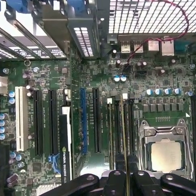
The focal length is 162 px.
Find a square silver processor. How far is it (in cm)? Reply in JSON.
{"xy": [166, 156], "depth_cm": 22.8}
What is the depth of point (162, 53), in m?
0.21
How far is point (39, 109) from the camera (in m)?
0.22
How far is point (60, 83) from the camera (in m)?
0.23
